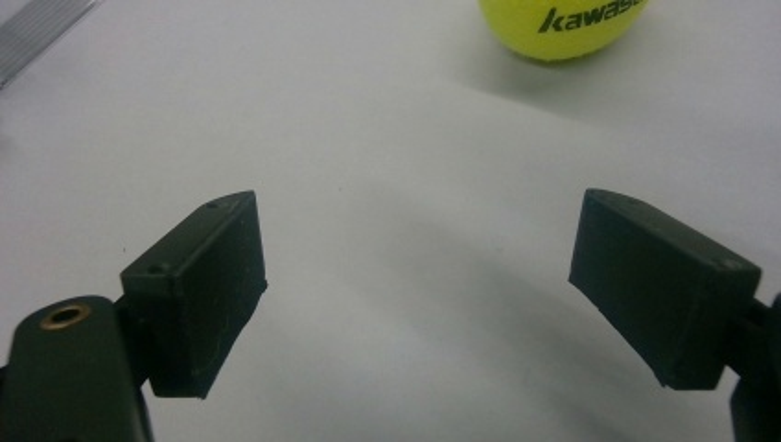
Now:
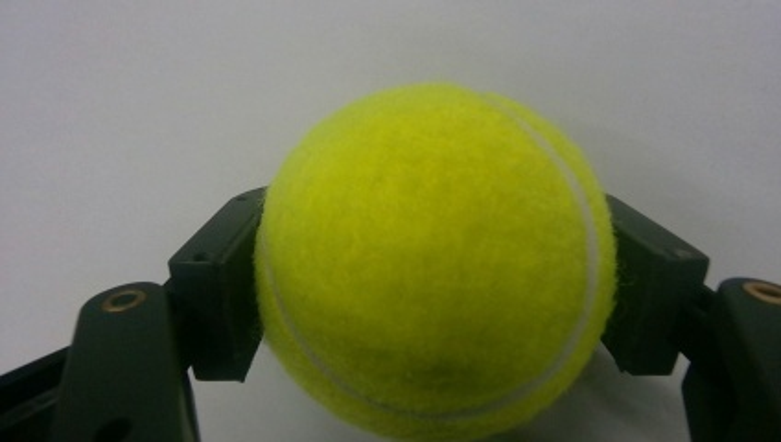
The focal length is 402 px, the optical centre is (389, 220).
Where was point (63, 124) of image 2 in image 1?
[300, 0]
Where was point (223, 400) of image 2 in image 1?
[419, 104]
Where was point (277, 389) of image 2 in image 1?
[454, 94]
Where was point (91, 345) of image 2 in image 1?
on the gripper
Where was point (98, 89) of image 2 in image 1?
out of view
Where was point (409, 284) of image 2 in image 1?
out of view
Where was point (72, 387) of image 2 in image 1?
on the gripper
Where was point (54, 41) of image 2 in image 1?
out of view
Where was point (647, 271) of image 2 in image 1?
on the gripper
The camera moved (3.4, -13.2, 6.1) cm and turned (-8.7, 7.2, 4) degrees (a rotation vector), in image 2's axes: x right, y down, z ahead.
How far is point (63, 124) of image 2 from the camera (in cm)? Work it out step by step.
Same point in image 1: (300, 0)
Lens distortion: small
Corrected for the turn = (300, 0) rotated by (8.7, -7.2, -4) degrees = (212, -89)
Shift in y = -89 - 124 = -213 px
Pixels from centre = -89 - 220 = -309 px
Depth = (focal length * move down - pixels from centre * move ahead) / shift = (402 * (-13.2) - (-309) * 6.1) / (-213) = (-5306.4 - (-1884.9)) / (-213) = -3421.5 / (-213) = 16.1 cm
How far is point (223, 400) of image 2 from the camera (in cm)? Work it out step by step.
Same point in image 1: (419, 104)
Lens distortion: small
Corrected for the turn = (419, 104) rotated by (8.7, -7.2, -4) degrees = (358, 34)
Shift in y = 34 - 400 = -366 px
Pixels from centre = 34 - 220 = -186 px
Depth = (focal length * move down - pixels from centre * move ahead) / shift = (402 * (-13.2) - (-186) * 6.1) / (-366) = (-5306.4 - (-1134.6)) / (-366) = -4171.8 / (-366) = 11.4 cm
